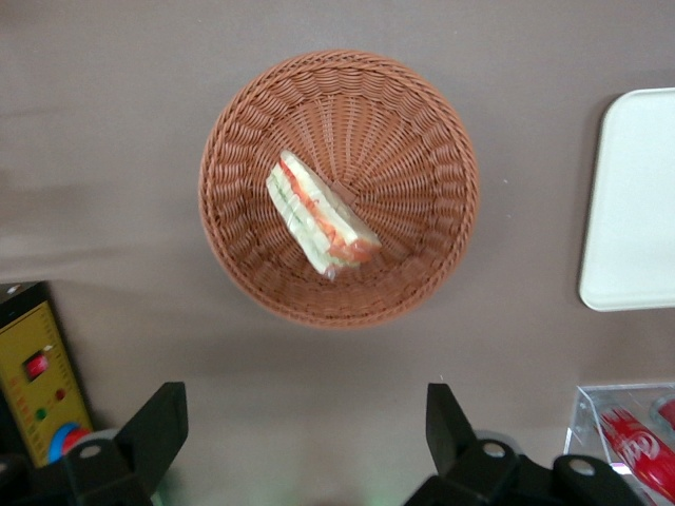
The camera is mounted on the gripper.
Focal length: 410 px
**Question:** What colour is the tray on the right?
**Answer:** White

**Question:** From the camera, how far is the spot at pixel x=23, y=85 (inches)?
**Answer:** 17.4

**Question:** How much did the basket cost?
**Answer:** Can't tell from the photo

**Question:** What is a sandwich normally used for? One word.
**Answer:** Eating

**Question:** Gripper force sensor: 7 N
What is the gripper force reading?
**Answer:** 7 N

**Question:** Please tell me whether the basket at pixel x=402, y=127 or the spot at pixel x=383, y=432 is farther from the camera.
**Answer:** spot at pixel x=383, y=432

**Question:** I'd like the distance from the camera to the spot at pixel x=314, y=420. Use inches.
**Answer:** 23.1

